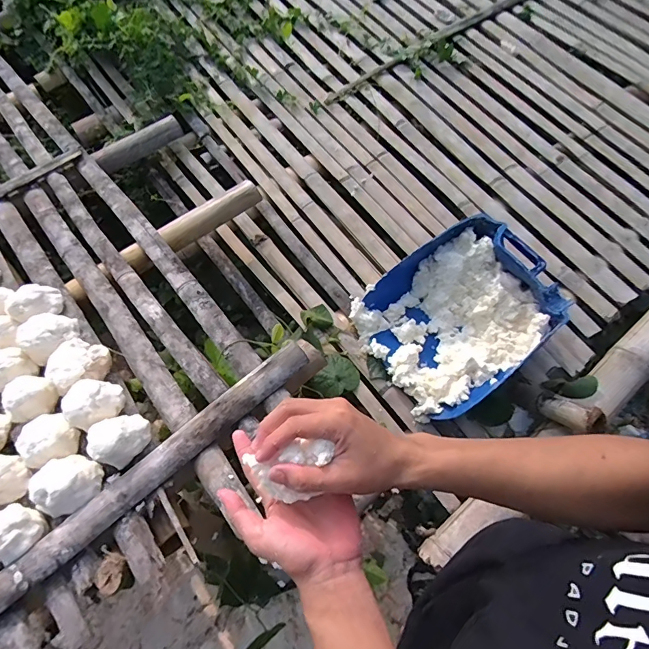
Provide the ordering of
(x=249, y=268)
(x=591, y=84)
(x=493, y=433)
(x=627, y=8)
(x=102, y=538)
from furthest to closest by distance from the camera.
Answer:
(x=627, y=8), (x=591, y=84), (x=249, y=268), (x=493, y=433), (x=102, y=538)

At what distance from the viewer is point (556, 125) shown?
3.446 ft

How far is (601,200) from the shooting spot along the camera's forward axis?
0.966 m

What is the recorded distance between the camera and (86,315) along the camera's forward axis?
786 millimetres

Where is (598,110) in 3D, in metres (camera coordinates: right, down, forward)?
(0.693, -0.543, 1.071)

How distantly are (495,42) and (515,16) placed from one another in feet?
0.453

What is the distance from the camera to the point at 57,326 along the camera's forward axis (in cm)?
68.0

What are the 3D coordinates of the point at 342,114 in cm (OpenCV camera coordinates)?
(4.8, -56.1, 112.9)

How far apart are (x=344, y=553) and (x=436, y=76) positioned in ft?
3.964

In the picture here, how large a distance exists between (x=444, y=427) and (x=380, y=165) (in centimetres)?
64.8

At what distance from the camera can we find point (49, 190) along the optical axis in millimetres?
935

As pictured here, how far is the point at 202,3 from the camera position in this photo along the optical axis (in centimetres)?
132.8

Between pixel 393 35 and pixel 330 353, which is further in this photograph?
pixel 393 35

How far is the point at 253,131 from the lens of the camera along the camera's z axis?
1137 mm

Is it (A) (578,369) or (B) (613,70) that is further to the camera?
(B) (613,70)

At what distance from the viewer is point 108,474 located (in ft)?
1.933

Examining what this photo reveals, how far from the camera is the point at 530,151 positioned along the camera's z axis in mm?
1034

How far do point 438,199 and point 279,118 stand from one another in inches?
19.31

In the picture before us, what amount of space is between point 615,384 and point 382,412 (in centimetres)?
42.9

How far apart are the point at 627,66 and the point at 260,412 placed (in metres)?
1.303

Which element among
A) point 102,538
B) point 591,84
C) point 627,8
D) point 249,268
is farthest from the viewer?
point 627,8

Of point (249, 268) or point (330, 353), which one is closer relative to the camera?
point (330, 353)

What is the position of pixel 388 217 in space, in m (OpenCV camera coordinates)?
(0.151, -0.250, 0.993)
